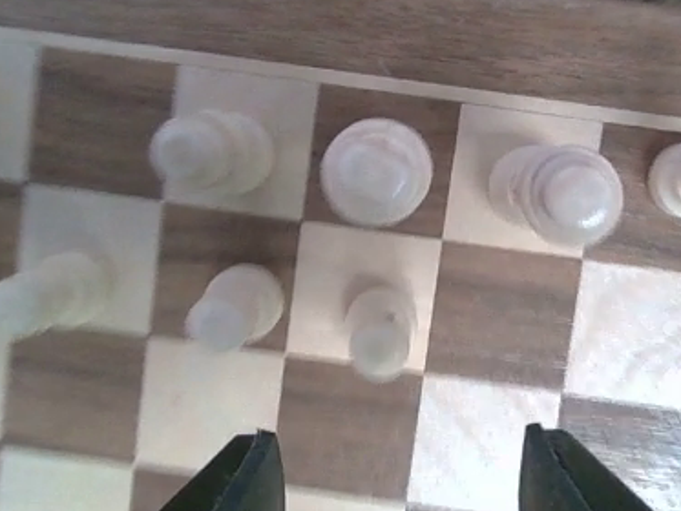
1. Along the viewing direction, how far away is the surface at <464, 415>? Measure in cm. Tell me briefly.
The depth of the surface at <464, 415> is 15.8 cm.
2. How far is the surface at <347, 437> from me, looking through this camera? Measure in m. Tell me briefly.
The range from the camera to the surface at <347, 437> is 0.161 m.
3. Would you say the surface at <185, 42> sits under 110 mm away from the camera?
No
